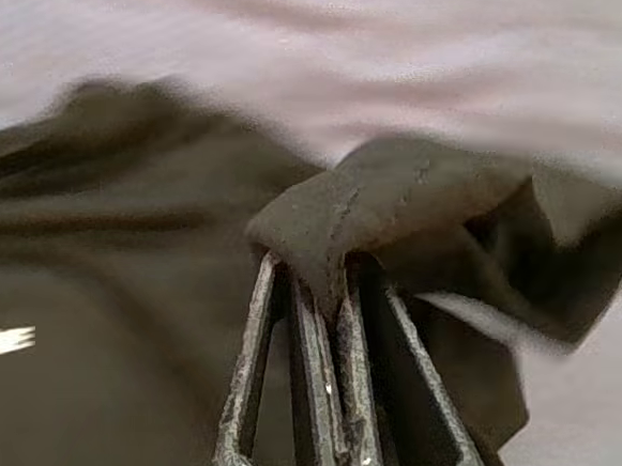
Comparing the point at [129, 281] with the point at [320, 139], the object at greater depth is the point at [320, 139].
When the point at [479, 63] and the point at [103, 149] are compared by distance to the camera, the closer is the point at [103, 149].
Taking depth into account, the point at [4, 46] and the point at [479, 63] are 232 mm apart.
